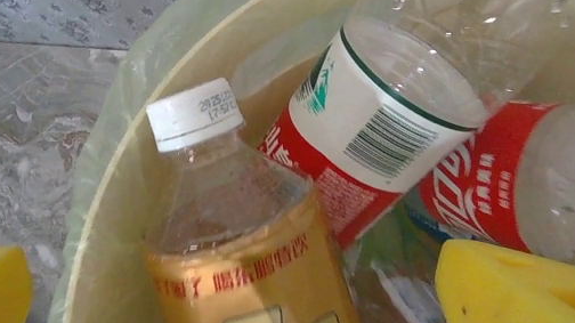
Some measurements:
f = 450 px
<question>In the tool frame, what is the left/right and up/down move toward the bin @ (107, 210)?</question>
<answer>left: 0.041 m, down: 0.025 m</answer>
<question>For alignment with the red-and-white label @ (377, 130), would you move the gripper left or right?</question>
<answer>right</answer>
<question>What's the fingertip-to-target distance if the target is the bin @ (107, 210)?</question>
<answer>0.068 m</answer>
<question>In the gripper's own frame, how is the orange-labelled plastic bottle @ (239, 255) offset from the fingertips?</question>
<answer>right: 0.002 m, down: 0.025 m, forward: 0.028 m</answer>
